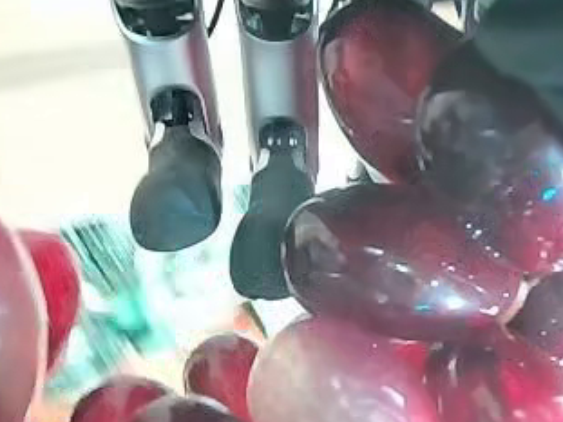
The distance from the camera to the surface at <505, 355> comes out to 0.07 m.
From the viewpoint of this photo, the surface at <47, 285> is 0.08 m away.
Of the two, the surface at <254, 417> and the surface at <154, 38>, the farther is the surface at <154, 38>.
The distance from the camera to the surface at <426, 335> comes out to 0.07 m.
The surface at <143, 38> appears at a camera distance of 0.12 m.
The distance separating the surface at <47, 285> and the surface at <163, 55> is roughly 0.06 m.
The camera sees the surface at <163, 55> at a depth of 0.12 m.
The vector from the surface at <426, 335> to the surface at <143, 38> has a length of 0.08 m.
